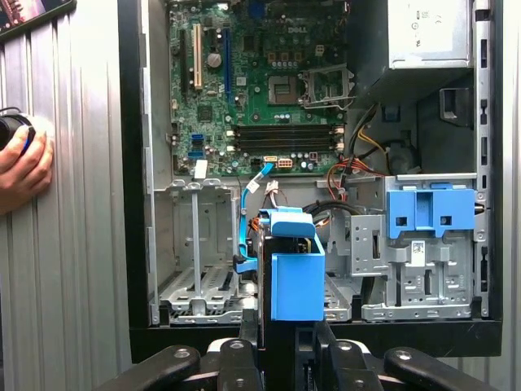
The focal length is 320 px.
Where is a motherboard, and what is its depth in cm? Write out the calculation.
Position in the image: (261, 85)
Opposite edges: (171, 88), (351, 86)
Apparent size = √((351 - 171)² + (88 - 86)²) = 180 px
Physical size ≈ 24.8 cm
Distance = focal length × physical size / apparent size = 320 × 24.8 / 180 = 44.1 cm
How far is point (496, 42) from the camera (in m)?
0.298
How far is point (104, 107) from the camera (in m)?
0.473
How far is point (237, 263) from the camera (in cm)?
28.7
